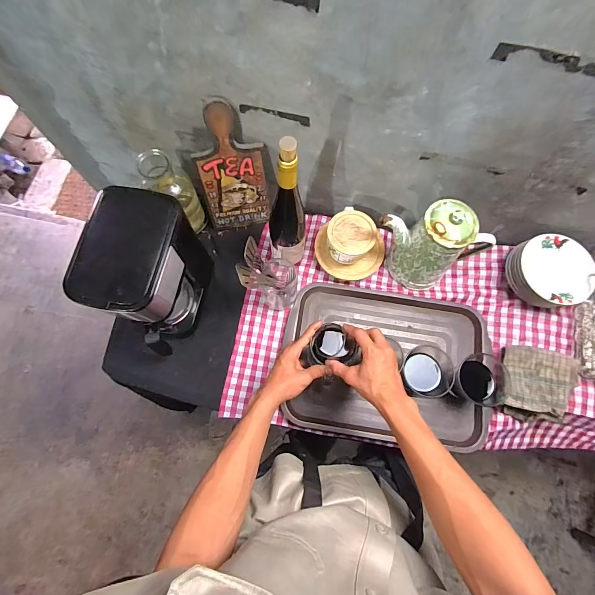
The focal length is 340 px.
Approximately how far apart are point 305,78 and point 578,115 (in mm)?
389

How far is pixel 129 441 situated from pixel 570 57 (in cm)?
151.4

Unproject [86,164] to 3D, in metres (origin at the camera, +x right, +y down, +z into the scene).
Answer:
(-0.529, -0.334, 0.841)

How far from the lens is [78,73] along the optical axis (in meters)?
0.591

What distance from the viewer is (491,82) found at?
44.7 cm

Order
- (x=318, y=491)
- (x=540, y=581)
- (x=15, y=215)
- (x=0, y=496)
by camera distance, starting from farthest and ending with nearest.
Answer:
(x=15, y=215)
(x=0, y=496)
(x=318, y=491)
(x=540, y=581)

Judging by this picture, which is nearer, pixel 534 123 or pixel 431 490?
pixel 431 490

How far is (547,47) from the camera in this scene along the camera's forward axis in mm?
395

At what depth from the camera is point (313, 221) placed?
81.4 centimetres

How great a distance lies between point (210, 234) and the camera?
79.3cm

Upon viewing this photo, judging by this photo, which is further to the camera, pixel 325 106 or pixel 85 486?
pixel 85 486

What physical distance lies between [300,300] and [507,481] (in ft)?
3.894

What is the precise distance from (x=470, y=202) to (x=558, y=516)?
4.390 feet

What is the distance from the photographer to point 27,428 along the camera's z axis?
1.232 m

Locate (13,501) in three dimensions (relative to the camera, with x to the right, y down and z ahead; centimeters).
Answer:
(-96.8, 69.5, 114.1)

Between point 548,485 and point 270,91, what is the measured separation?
164.4 cm

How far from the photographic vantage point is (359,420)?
667 mm

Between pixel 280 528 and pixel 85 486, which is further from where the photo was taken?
pixel 85 486

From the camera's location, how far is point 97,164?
0.834 metres

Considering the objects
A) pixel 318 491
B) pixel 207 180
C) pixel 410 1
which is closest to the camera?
pixel 410 1

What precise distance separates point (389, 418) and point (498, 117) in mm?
464

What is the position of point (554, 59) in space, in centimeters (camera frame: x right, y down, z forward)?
(31.0, -28.7, 40.5)

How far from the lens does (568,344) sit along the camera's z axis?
700 millimetres
